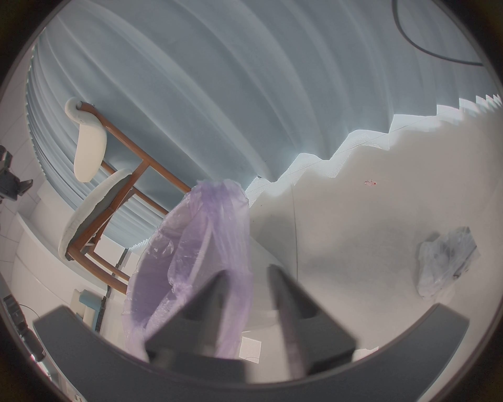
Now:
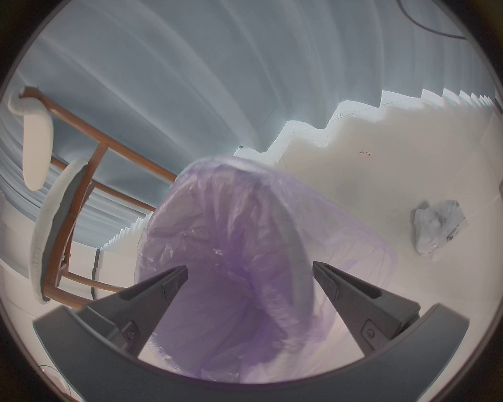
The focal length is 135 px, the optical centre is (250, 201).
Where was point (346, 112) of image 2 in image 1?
[358, 141]
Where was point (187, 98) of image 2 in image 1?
[212, 134]
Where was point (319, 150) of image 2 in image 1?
[325, 181]
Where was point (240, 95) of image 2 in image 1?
[249, 133]
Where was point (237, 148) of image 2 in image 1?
[255, 178]
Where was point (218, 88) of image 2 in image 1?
[232, 128]
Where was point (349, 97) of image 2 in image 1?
[358, 126]
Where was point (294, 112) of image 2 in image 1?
[303, 146]
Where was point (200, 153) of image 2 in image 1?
[221, 180]
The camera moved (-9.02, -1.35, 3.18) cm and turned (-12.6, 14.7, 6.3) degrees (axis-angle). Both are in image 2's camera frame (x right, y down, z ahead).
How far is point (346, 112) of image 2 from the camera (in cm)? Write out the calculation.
Same point in image 1: (358, 141)
Lens distortion: too large to triangulate
Depth: about 35.2 cm
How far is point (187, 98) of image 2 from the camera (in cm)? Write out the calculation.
Same point in image 1: (212, 134)
Lens distortion: too large to triangulate
Depth: about 29.8 cm
